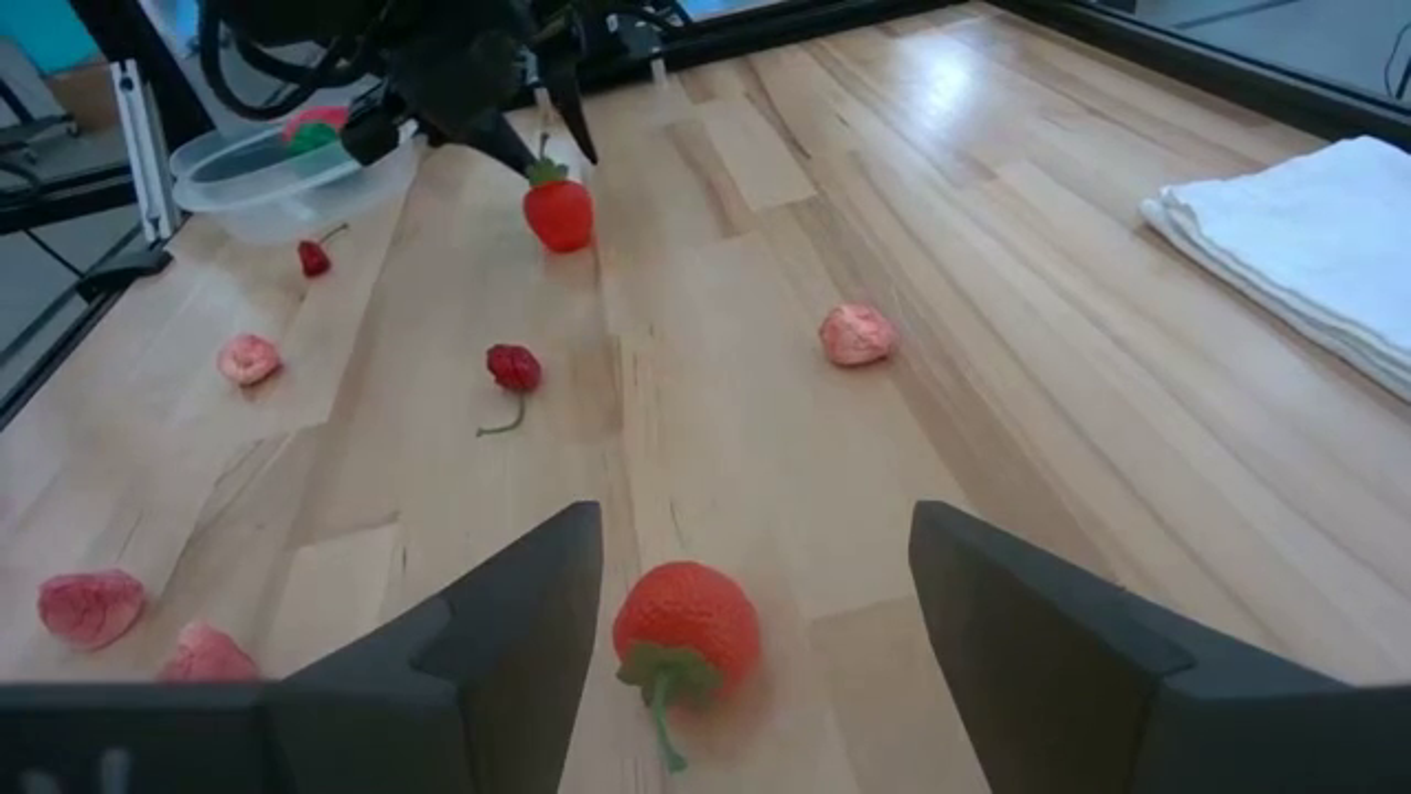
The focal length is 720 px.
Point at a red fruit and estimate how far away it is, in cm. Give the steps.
Pixel: (91, 603)
Endpoints: (88, 574), (96, 646)
Size in pixels = sqrt((96 - 88)^2 + (646 - 574)^2) = 72 px
Actual size ≈ 2.6 cm
Depth = focal length * actual size / size in pixels = 720 * 2.6 / 72 = 26.0 cm
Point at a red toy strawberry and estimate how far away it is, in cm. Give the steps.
Pixel: (556, 199)
Endpoints: (530, 170), (585, 244)
Size in pixels = sqrt((585 - 530)^2 + (244 - 170)^2) = 92 px
Actual size ≈ 5.4 cm
Depth = focal length * actual size / size in pixels = 720 * 5.4 / 92 = 42.3 cm
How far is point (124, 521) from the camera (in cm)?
30.8
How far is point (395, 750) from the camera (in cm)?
4.7
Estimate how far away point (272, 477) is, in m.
0.313
